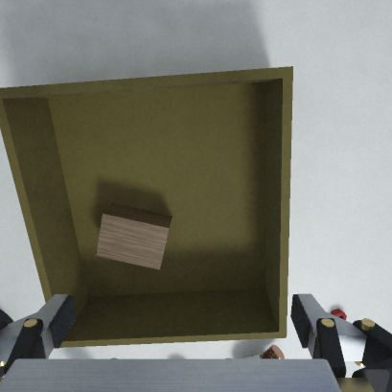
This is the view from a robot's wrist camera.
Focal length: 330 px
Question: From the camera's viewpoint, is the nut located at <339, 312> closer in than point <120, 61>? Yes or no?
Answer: no

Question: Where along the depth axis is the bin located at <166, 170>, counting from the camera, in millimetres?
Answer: roughly 272 mm

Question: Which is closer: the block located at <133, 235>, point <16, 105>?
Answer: point <16, 105>

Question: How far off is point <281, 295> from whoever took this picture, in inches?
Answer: roughly 9.3 in

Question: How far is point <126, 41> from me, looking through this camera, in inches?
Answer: roughly 9.7 in

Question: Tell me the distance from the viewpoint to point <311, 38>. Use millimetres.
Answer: roughly 244 mm

